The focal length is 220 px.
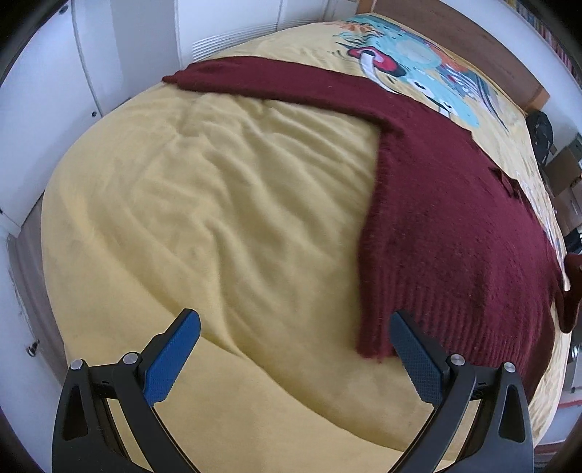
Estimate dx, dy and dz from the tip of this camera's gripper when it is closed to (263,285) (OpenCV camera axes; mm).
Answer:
(-23, -1, 48)

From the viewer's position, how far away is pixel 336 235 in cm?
19.7

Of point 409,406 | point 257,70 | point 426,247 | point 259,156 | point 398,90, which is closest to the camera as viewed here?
point 409,406

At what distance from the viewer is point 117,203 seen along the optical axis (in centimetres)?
18.4

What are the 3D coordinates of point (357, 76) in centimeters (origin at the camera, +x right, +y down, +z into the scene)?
(11.8, -30.5, 31.2)

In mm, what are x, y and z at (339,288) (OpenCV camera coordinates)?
(40, 37, 181)

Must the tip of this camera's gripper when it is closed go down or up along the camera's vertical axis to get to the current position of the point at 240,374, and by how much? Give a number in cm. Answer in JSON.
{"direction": "down", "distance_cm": 6.3}

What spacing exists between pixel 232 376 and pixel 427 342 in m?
0.134

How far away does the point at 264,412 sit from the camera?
130mm

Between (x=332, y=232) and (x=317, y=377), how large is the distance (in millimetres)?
125

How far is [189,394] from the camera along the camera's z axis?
12.3cm

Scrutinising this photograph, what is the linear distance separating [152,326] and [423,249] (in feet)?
0.824

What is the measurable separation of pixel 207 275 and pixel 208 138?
0.166 meters

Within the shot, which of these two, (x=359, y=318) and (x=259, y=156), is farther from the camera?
(x=259, y=156)

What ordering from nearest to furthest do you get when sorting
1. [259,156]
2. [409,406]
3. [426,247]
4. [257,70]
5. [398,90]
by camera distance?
[409,406], [426,247], [259,156], [257,70], [398,90]

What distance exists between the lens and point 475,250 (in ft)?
0.657

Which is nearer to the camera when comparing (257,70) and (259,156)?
(259,156)

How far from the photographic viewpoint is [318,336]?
0.166 metres

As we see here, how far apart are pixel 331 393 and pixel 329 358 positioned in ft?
0.103

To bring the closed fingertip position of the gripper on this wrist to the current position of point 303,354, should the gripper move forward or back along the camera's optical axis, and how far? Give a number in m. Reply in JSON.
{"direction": "forward", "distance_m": 0.030}

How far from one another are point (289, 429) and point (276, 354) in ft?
0.215

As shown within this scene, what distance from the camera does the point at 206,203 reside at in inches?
7.88

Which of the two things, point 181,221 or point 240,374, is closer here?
point 240,374

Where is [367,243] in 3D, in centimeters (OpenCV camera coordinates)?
(6.5, 0.0, 18.6)

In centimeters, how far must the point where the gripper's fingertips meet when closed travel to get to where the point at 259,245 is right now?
7.4

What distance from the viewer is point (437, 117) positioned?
0.993ft

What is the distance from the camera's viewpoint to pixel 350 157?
0.232 m
